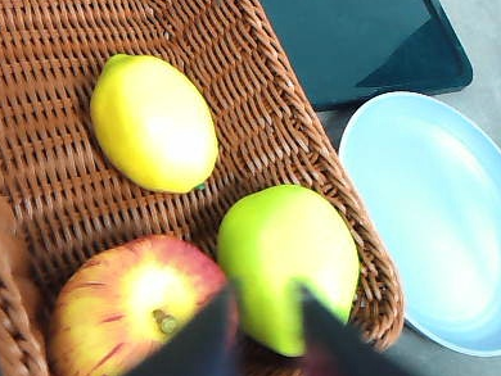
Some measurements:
Q1. How far should I advance the hand so its fingertips are level with the lemon seen at <154, 122>? A rough figure will do.
A1. The fingertips would draw level with the lemon seen at <154, 122> after a forward move of 159 millimetres.

Q2. In the gripper's frame, what is the left/right and up/down move toward the basket seen at <0, 77>? A rough figure will do.
A2. In its own frame, the gripper should go toward the basket seen at <0, 77> by 138 millimetres left and 14 millimetres up.

Q3. how far do the fingers have to go forward to get to the basket seen at <0, 77>
A rough figure will do.
A3. Ignoring sideways offset, the basket seen at <0, 77> is ahead of the fingertips along the approach axis by 190 millimetres.

Q4. what sideways move puts the gripper in line with the lemon seen at <154, 122>? A rough figure will do.
A4. The left/right displacement of the lemon seen at <154, 122> relative to the tool tip is 53 millimetres left.

